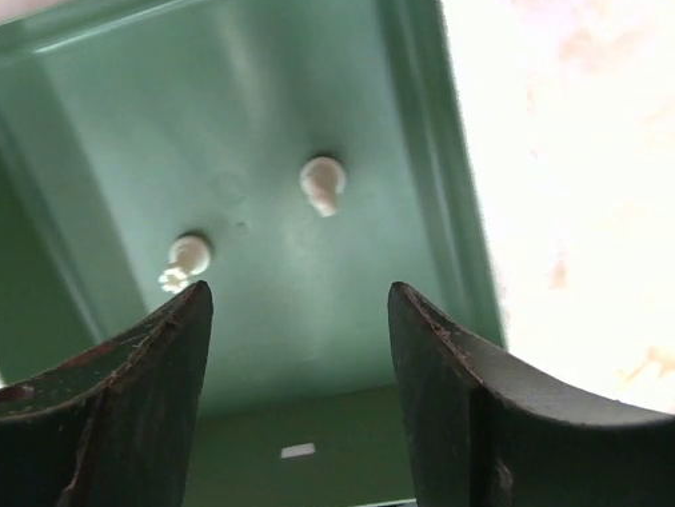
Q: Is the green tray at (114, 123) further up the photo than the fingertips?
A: Yes.
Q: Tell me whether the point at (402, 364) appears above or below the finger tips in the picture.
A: In the picture, the point at (402, 364) is below the finger tips.
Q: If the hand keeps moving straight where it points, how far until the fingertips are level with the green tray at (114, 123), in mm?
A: Looks like 88 millimeters.
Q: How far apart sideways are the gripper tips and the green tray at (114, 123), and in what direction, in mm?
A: Roughly 78 millimeters left.
